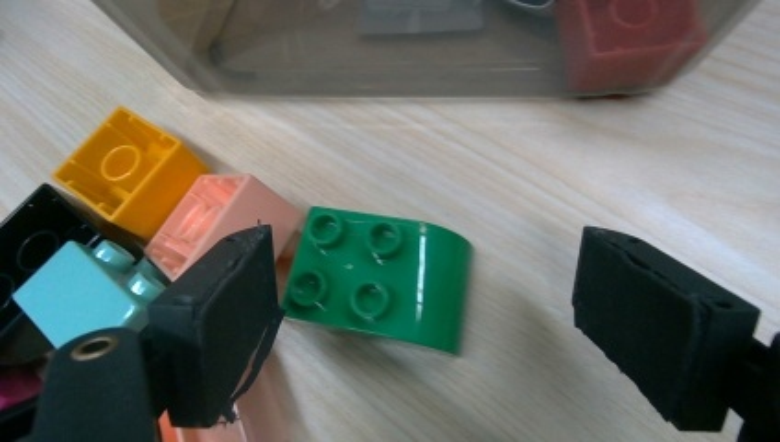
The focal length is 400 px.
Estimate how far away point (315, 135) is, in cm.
14.8
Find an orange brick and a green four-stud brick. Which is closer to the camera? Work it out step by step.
Orange brick: at (127, 170), depth ≈ 13.2 cm
Green four-stud brick: at (378, 277), depth ≈ 10.5 cm
Depths: 10.5 < 13.2
Answer: green four-stud brick
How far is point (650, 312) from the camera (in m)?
0.069
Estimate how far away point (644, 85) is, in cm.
13.0
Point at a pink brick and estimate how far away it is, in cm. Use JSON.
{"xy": [221, 216], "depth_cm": 9.8}
